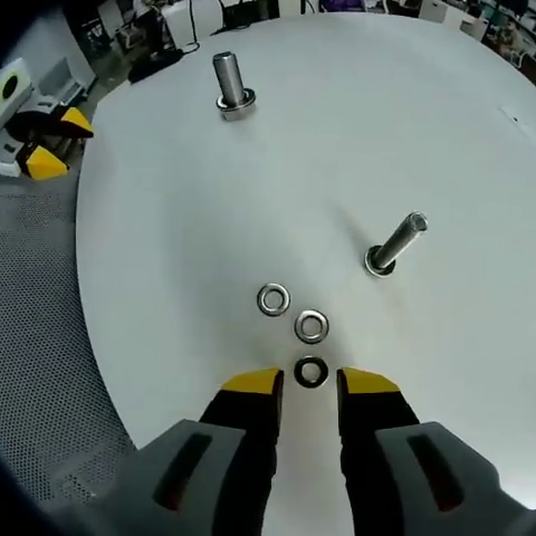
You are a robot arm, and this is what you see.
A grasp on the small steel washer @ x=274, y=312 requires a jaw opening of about 2 centimeters.
